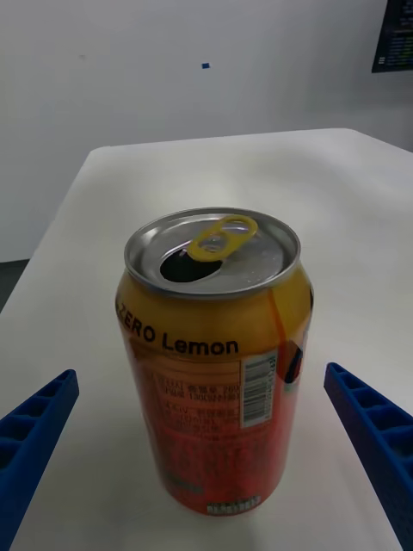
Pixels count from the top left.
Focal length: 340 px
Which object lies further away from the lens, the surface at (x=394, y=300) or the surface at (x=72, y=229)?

surface at (x=72, y=229)

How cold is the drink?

Can't tell from a photo.

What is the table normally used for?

Putting things on.

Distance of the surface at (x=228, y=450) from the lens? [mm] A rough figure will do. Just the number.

115

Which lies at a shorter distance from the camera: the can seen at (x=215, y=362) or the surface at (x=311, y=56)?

can seen at (x=215, y=362)

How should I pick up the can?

Grip it gently around the sides and keep it upright, since it may spill or dent.

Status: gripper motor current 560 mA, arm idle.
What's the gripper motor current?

The gripper motor current is 560 mA.

